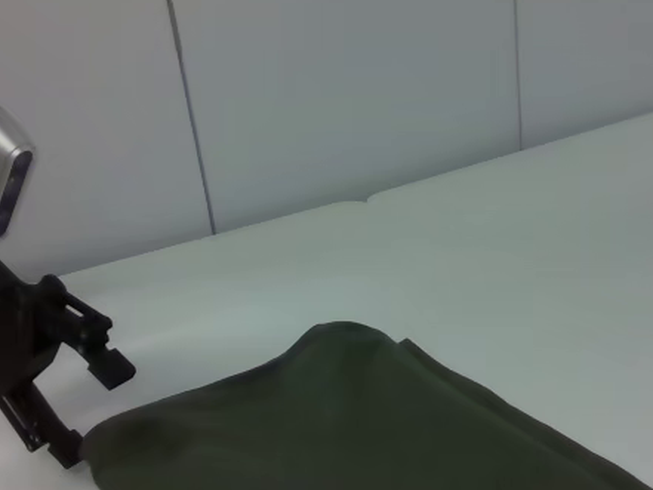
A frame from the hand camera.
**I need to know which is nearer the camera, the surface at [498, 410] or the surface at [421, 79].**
surface at [498, 410]

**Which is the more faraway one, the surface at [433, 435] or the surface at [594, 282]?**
surface at [594, 282]

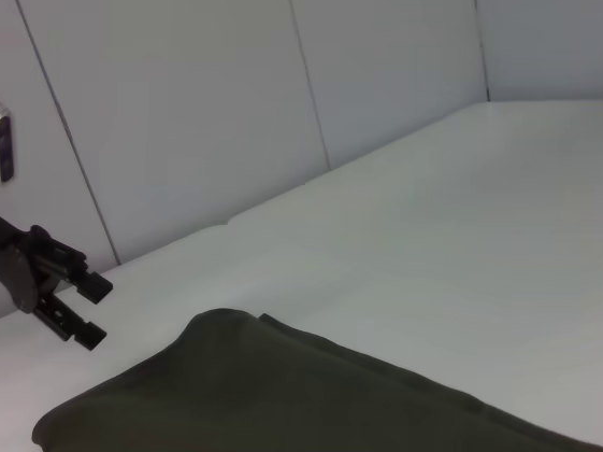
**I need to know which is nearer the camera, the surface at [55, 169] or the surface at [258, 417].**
surface at [258, 417]

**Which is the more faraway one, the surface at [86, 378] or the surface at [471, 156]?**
surface at [471, 156]

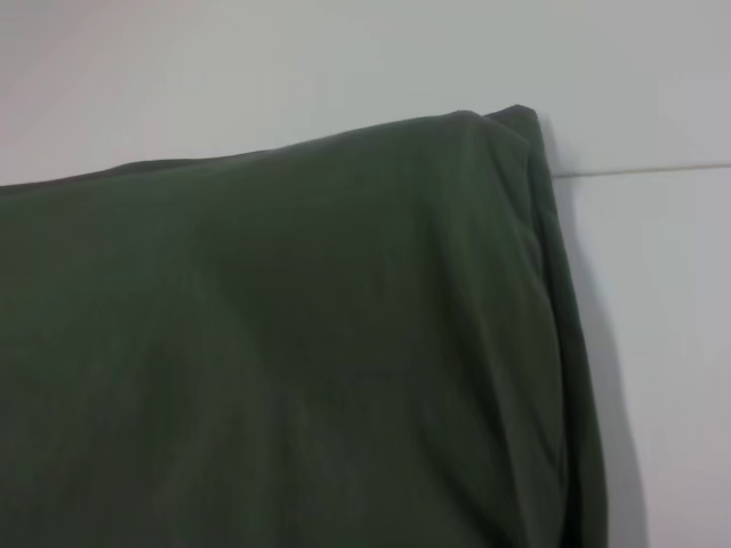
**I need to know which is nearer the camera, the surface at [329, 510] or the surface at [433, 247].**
surface at [329, 510]

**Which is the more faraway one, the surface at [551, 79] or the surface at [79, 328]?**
surface at [551, 79]

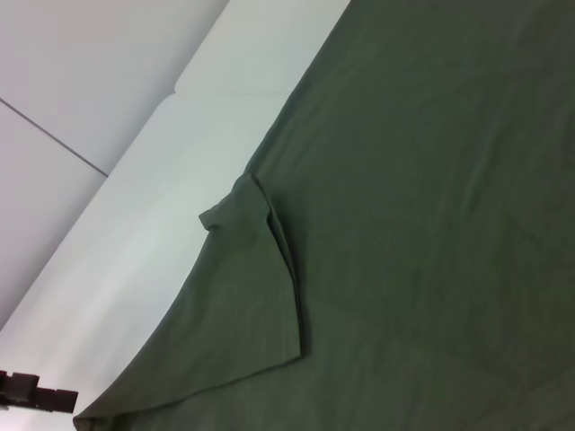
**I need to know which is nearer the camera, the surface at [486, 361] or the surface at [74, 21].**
surface at [486, 361]

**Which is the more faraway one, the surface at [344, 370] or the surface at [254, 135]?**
surface at [254, 135]

